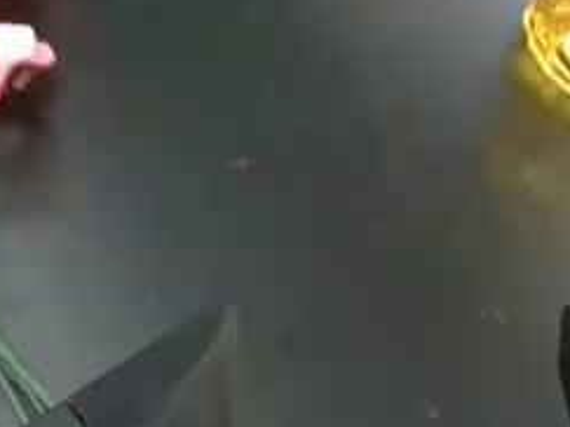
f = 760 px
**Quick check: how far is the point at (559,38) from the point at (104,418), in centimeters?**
roughly 23.8 centimeters

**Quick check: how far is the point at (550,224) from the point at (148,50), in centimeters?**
roughly 15.4 centimeters

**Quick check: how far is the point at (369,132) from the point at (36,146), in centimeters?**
roughly 11.2 centimeters

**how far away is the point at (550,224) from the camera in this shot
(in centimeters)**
roughly 25.2 centimeters

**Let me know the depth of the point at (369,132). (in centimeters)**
roughly 26.6 centimeters

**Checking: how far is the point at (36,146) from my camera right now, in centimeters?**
roughly 25.7 centimeters

